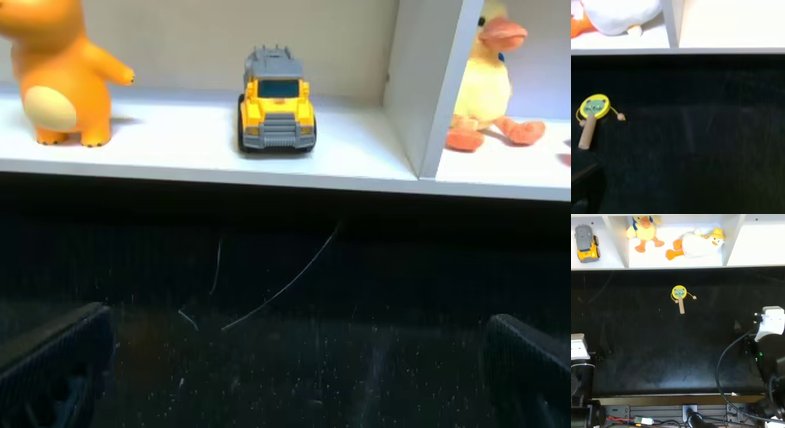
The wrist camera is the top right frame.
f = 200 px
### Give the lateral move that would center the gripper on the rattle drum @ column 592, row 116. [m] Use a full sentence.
The left/right gap between the gripper fingers and the rattle drum @ column 592, row 116 measures 0.180m to the left.

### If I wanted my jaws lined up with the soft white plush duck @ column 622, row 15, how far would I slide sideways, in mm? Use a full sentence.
The arm's lateral step to align the jaws with the soft white plush duck @ column 622, row 15 is 111mm to the left.

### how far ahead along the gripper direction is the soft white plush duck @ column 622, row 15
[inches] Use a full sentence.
Counting only the direction the gripper points, the soft white plush duck @ column 622, row 15 is ahead of the jaw tips by 9.1in.

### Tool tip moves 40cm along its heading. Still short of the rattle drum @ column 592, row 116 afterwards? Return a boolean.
false

